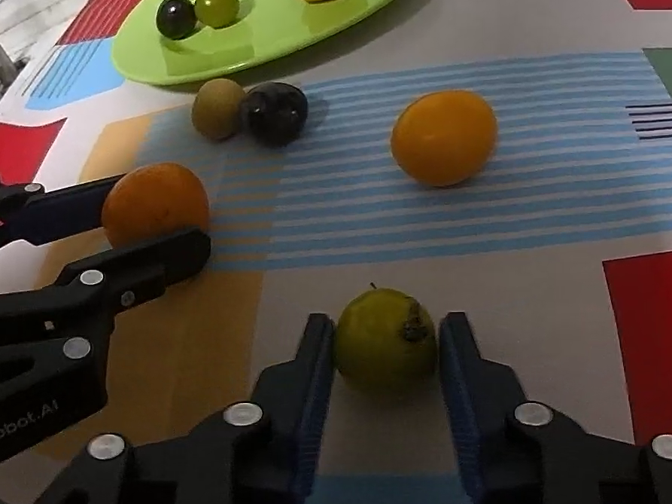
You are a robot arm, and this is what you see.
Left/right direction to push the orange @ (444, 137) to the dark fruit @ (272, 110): left.
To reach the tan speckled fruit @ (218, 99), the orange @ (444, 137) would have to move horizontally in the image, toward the left.
